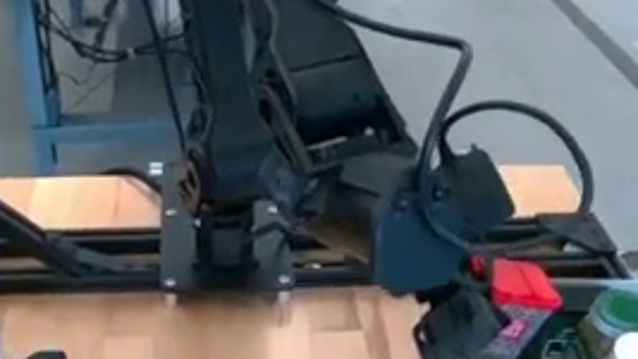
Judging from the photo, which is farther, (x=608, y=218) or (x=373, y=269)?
(x=608, y=218)

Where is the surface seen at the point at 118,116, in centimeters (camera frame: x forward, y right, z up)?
(214.5, -56.6, 17.8)

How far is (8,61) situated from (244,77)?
239.4 cm

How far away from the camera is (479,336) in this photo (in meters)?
0.513

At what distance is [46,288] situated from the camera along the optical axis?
2.316 feet

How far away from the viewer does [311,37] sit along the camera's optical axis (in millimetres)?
513

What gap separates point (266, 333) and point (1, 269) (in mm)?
265

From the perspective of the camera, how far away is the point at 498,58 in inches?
119.89

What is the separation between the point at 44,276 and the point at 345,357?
0.958 ft

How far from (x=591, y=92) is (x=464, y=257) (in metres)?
2.558

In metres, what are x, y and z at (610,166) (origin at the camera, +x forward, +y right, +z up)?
(2.519, 0.862, 0.031)

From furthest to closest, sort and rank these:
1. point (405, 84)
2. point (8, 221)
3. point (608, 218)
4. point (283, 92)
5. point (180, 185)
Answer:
1. point (405, 84)
2. point (608, 218)
3. point (180, 185)
4. point (8, 221)
5. point (283, 92)

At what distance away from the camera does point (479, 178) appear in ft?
1.647

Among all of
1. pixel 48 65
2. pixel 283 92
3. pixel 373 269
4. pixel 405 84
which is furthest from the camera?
pixel 405 84

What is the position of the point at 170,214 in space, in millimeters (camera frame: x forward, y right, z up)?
(782, -153, -35)

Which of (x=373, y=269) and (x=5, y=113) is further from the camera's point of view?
(x=5, y=113)

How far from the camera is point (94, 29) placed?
265.1 cm

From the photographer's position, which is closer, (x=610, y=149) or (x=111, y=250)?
(x=111, y=250)

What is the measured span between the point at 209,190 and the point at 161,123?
1.502 m

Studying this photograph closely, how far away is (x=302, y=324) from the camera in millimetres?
711

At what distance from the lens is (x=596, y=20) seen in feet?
10.997

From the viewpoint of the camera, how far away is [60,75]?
2.232 meters

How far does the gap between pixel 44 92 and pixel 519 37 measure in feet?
6.348
